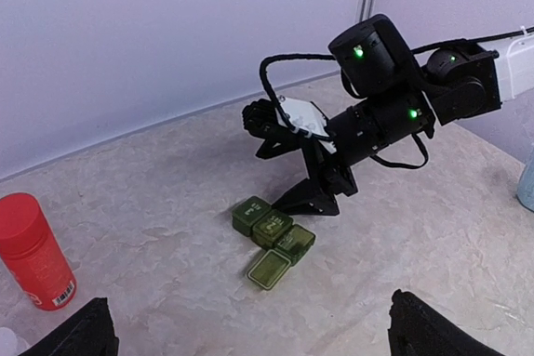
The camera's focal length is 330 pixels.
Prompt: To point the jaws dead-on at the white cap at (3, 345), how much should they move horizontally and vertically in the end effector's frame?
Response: Needs 18 cm left and 11 cm down to point at the white cap at (3, 345).

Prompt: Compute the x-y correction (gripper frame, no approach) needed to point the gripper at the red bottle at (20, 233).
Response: The in-plane displacement from the gripper axis to the red bottle at (20, 233) amounts to 17 cm left and 5 cm down.

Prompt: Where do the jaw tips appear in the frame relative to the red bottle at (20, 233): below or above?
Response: In the frame, the jaw tips are below the red bottle at (20, 233).

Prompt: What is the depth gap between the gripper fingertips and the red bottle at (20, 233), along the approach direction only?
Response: Estimated 9 cm.

